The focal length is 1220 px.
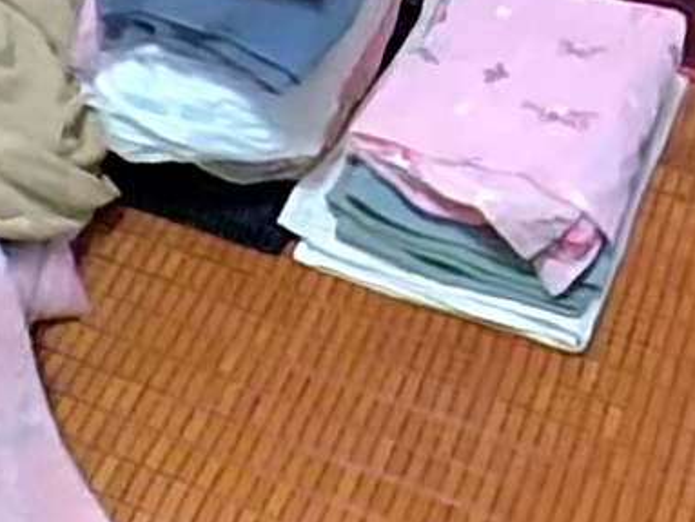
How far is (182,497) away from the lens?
88.3 cm

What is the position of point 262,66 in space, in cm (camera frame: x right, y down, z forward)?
(-6.3, -14.2, 90.5)

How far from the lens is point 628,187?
3.163 ft

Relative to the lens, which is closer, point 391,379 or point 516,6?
point 391,379

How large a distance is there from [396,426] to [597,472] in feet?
0.508

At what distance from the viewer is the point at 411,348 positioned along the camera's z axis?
98.2 cm

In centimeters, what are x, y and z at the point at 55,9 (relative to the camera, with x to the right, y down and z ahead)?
(-24.3, -20.8, 102.5)

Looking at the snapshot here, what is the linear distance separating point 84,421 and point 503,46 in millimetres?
460

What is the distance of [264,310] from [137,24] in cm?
24.7

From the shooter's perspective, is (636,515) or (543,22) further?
(543,22)

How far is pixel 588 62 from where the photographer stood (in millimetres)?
1020

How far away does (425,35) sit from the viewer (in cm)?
103.6

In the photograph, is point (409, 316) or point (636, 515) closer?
point (636, 515)

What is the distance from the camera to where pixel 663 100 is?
1.026 m

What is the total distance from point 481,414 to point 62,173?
0.373 m

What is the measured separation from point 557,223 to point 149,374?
334 millimetres

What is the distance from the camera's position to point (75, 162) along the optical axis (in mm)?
965

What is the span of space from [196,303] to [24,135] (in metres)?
0.191

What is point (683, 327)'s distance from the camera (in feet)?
3.271

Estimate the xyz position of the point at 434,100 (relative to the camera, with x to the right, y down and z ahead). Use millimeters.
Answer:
(69, -127, 988)

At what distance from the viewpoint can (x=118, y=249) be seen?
102.4 centimetres
